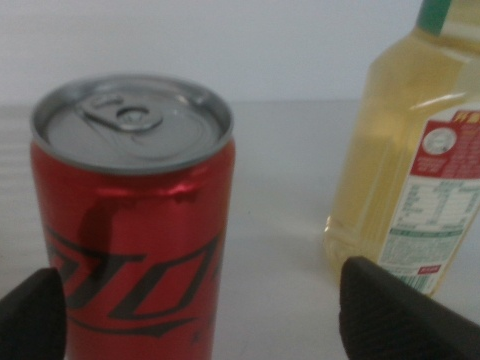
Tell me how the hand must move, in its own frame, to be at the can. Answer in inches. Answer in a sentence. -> To bring the fingertips to the can, the gripper must move 0.8 in left, 0.7 in up and 0.1 in forward.
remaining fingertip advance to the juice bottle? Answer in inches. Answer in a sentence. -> Along where the gripper points, the separation between its tips and the juice bottle is 3.4 in.
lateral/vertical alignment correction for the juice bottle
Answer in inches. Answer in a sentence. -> Aligning the claw with the juice bottle in the gripper's frame takes 4.0 in right and 0.0 in up.
